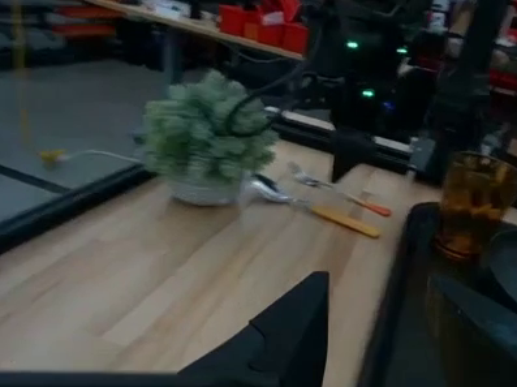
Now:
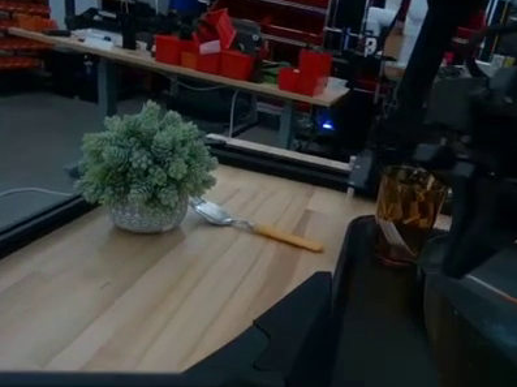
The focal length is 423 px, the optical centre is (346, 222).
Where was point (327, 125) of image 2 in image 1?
[386, 104]
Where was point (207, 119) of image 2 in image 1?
[269, 92]
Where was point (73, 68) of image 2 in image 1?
[142, 37]
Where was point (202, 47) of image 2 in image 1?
[265, 18]
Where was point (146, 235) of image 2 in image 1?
[203, 207]
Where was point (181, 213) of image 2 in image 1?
[238, 187]
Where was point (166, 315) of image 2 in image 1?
[219, 294]
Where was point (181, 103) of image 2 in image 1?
[244, 75]
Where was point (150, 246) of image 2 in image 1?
[207, 220]
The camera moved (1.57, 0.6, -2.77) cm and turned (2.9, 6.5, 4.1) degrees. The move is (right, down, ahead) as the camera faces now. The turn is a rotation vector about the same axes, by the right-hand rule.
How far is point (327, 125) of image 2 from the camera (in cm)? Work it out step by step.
Same point in image 1: (386, 104)
Lens distortion: small
Without the rotation = (386, 104) rotated by (-2.9, -6.5, -4.1) degrees = (330, 126)
Shift in x = 330 - 327 = 3 px, too small to triangulate
Depth by eye ≈ 298.0 cm
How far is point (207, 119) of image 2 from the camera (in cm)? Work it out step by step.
Same point in image 1: (269, 92)
Lens distortion: small
Without the rotation = (269, 92) rotated by (-2.9, -6.5, -4.1) degrees = (211, 119)
Shift in x = 211 - 207 = 4 px, too small to triangulate
Depth by eye ≈ 335.9 cm
